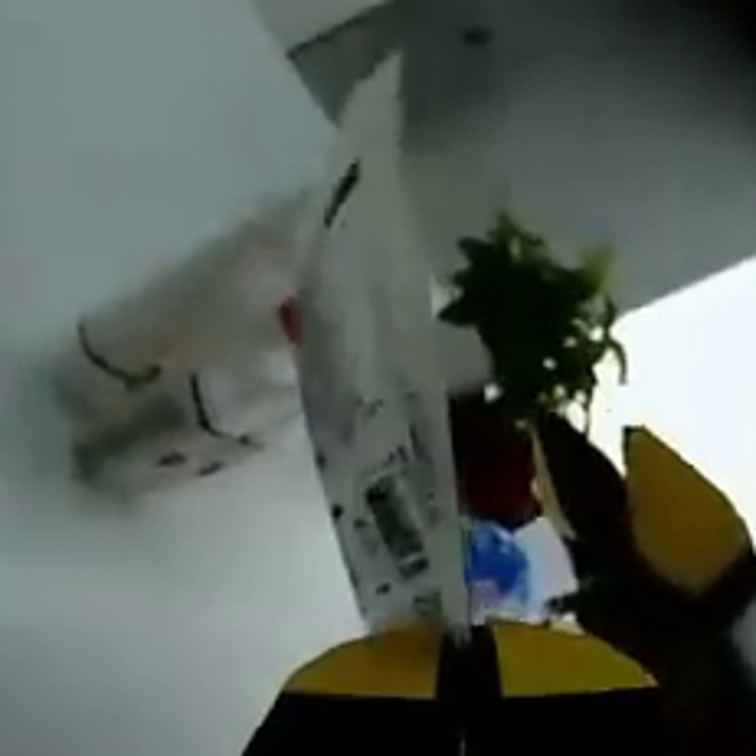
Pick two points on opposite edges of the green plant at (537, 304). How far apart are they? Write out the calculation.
Real size ≈ 31.3 cm
Opposite edges: (492, 232), (592, 393)
Size in pixels = √((592 - 492)² + (393 - 232)²) = 190 px
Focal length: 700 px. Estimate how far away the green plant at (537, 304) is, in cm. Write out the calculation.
Depth = focal length × real size / size in pixels = 700 × 31.3 / 190 = 115.3 cm
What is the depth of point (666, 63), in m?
2.968
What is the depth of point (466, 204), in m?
2.941
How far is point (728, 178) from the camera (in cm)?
267.5
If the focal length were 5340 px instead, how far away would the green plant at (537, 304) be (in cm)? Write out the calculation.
Depth = focal length × real size / size in pixels = 5340 × 31.3 / 190 = 879.7 cm
